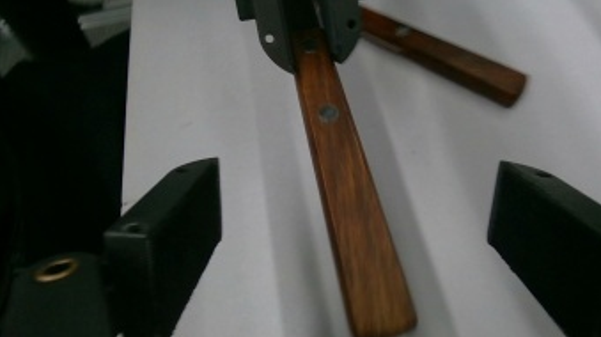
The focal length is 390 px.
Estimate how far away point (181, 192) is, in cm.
7.1
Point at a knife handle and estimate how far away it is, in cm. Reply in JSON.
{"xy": [378, 304], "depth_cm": 8.8}
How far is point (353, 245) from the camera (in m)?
0.095
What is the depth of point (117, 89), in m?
0.252
